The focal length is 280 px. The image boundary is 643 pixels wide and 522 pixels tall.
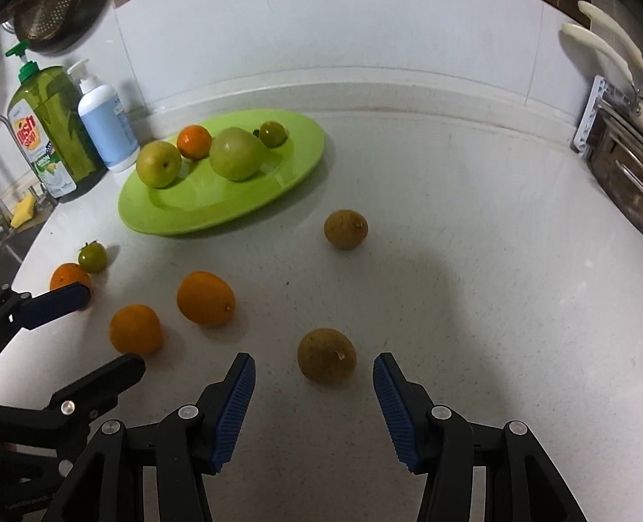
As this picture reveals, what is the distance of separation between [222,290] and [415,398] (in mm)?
114

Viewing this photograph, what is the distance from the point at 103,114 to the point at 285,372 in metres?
0.377

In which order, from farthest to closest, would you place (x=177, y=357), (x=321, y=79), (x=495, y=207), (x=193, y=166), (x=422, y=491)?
(x=321, y=79) > (x=193, y=166) > (x=495, y=207) > (x=177, y=357) > (x=422, y=491)

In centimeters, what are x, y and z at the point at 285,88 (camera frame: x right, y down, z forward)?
(-4.5, -23.0, 31.7)

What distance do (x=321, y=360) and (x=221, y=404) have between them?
57 millimetres

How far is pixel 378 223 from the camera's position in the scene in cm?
20.5

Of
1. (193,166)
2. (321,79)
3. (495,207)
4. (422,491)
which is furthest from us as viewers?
(321,79)

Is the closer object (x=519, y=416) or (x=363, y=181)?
(x=519, y=416)

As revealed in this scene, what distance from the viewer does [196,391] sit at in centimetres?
13.4

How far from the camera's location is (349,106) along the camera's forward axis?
13.28 inches

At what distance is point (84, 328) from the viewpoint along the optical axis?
16.0 centimetres

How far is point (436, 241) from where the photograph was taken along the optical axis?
19.2 cm

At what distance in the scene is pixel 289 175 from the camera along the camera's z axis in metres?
0.219

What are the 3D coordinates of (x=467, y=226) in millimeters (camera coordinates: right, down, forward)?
(117, -30, 201)

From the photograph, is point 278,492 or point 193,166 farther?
point 193,166

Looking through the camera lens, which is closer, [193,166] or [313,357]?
[313,357]

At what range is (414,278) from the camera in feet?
0.569

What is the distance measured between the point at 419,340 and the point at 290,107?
1.096 feet

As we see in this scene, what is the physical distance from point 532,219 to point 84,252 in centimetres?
40.9

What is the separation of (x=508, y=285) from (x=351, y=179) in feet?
0.515

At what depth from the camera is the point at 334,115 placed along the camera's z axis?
1.086ft

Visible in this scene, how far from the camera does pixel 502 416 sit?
114 mm

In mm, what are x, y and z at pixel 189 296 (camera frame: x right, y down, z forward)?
(-75, 19, 145)
